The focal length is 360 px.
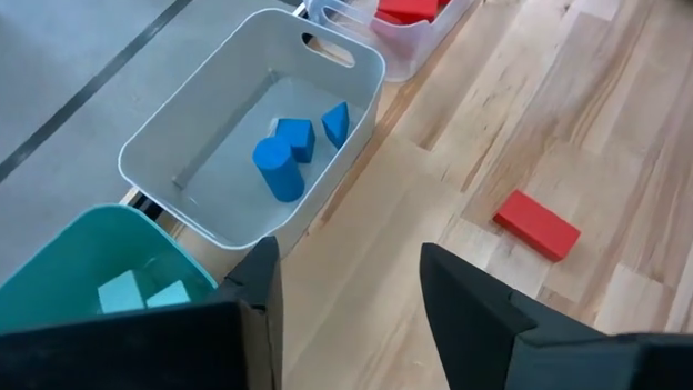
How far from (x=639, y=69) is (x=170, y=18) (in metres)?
1.82

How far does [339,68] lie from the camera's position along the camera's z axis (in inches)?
12.86

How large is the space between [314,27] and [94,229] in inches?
9.24

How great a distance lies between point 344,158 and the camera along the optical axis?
0.986 ft

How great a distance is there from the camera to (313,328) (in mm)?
283

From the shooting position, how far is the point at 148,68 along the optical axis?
1534 mm

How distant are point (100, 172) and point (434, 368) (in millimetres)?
1483

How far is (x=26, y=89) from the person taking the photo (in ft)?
5.06

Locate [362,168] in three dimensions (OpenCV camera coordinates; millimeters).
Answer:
(15, -25, 336)

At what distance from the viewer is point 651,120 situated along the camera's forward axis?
1.089ft

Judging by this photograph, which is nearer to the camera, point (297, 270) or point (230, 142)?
point (297, 270)

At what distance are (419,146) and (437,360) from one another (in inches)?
7.30

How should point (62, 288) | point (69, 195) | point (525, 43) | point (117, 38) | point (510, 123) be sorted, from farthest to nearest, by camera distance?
point (117, 38), point (69, 195), point (525, 43), point (510, 123), point (62, 288)

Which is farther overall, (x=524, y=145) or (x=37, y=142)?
(x=37, y=142)

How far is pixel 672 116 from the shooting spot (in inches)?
13.06

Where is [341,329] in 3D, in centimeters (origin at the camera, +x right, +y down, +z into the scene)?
(-0.4, 10.5, 28.1)

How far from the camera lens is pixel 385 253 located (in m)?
0.30

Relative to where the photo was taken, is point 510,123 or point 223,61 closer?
point 223,61

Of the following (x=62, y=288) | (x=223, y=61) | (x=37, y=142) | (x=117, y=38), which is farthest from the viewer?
(x=117, y=38)

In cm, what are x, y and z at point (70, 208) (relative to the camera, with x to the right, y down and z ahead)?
(-100.3, 4.9, 129.8)

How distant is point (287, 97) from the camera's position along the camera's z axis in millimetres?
370

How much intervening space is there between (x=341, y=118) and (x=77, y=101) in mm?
1653

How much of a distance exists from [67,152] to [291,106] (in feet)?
4.80
